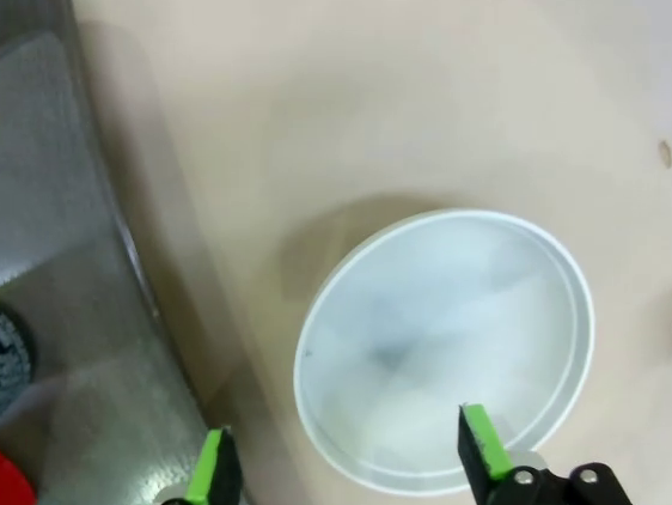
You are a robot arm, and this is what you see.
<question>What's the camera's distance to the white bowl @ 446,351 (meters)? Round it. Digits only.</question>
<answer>0.19</answer>
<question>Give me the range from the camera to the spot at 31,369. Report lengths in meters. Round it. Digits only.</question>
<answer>0.17</answer>
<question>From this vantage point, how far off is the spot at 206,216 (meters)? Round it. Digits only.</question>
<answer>0.17</answer>
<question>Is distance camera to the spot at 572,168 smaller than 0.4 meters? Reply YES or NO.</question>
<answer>YES</answer>
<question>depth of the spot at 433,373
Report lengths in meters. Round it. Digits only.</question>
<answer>0.19</answer>
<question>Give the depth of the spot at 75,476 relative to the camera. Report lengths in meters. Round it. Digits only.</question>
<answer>0.19</answer>
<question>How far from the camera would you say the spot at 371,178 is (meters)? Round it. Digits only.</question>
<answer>0.17</answer>
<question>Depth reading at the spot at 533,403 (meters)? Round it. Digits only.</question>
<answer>0.17</answer>
